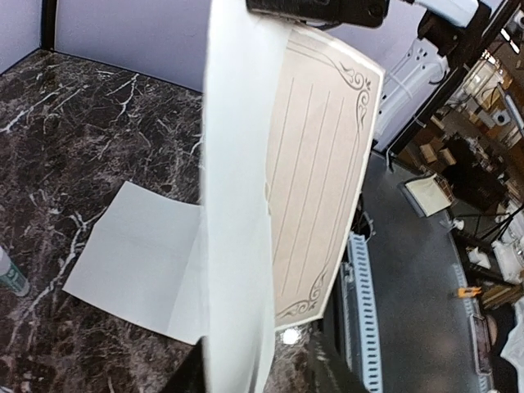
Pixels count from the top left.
How far must the end effector move forward until its tips are level with the sheet at 139,270?
18.7 centimeters
How far should the end effector advance along its axis to be level with the small glue stick at 19,284?
9.4 centimeters
From the wrist camera, does the small glue stick at 19,284 show up left or right of the gripper?
Left
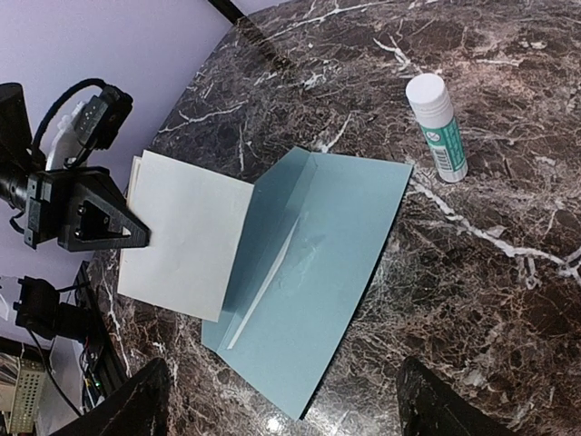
How far must the end effector move forward until its tips are level with the envelope at 321,213?
17.9 centimeters
From the wrist camera, does the envelope at 321,213 show up left or right of the gripper?
Right
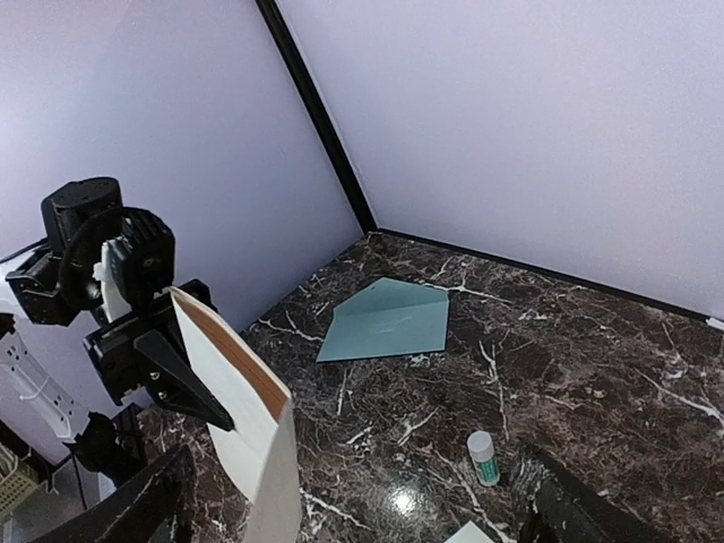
How far must the end effector move forward until its tips are level with the envelope at 269,472?
2.0 centimeters
From the wrist camera, does the small glue stick at 481,449 show up left or right of the gripper?
Right
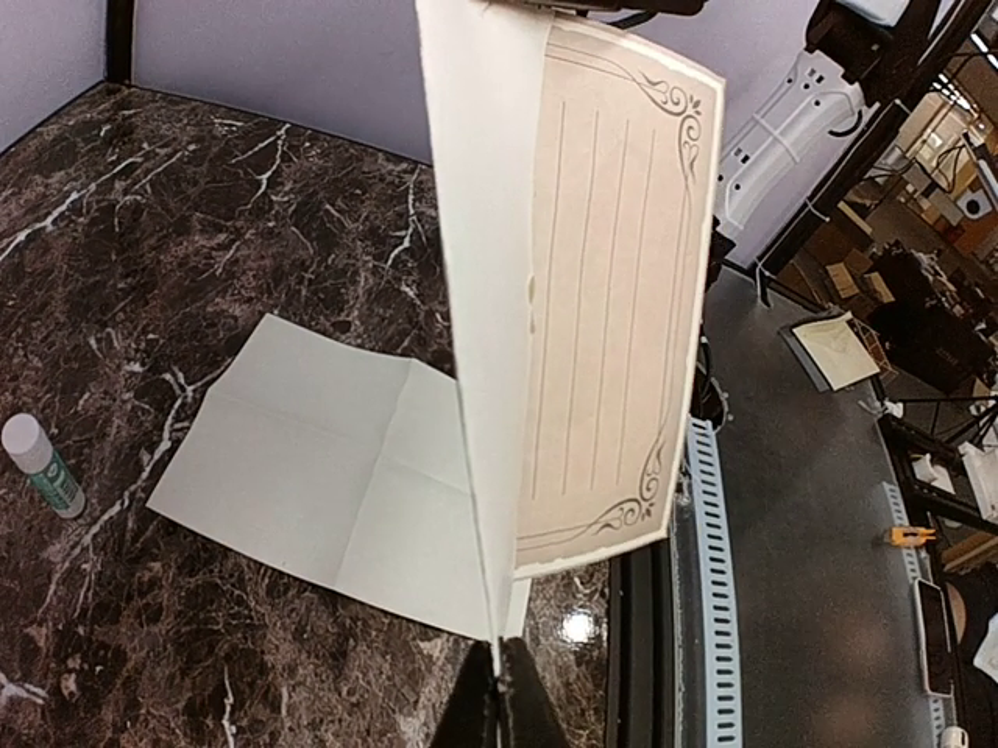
How far must the end effector move forward until its tips are level with the sheet at 320,466?
22.5 centimeters
From the wrist camera, does the sheet at 320,466 show up left or right of the gripper?
Left
